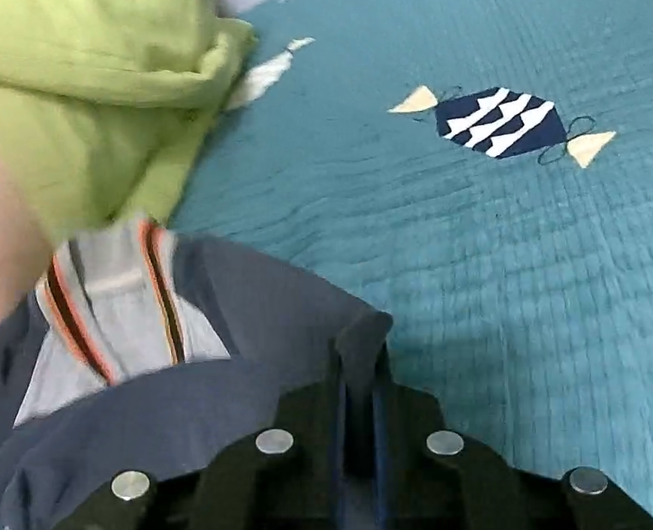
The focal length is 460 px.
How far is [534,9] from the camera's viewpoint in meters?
0.340

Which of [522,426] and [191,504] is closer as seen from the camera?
[191,504]

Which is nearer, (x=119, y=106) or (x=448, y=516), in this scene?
(x=448, y=516)

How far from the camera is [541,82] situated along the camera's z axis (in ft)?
0.969

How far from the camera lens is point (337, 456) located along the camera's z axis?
82 mm

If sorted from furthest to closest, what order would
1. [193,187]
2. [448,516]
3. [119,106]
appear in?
[193,187] > [119,106] > [448,516]

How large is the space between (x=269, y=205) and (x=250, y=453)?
1.010 feet

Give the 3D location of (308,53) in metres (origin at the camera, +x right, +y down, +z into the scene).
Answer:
(-0.022, -0.238, 0.486)

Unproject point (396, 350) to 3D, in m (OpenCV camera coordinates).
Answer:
(0.038, 0.047, 0.251)

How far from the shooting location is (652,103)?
23.7 centimetres

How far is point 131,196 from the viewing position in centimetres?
39.9

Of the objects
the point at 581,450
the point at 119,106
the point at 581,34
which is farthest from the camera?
the point at 119,106

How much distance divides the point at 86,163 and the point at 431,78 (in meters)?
0.298

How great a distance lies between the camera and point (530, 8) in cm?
34.4

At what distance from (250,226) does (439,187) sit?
0.517 feet

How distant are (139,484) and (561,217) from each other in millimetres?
246

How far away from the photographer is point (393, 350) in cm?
25.2

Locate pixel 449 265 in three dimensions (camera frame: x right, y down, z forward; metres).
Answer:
(0.071, 0.001, 0.263)

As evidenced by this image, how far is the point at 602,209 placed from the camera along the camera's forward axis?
0.745 ft

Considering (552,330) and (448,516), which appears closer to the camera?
(448,516)

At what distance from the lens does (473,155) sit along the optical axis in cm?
29.5

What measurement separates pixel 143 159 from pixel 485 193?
0.994 ft

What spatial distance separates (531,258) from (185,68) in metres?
0.328
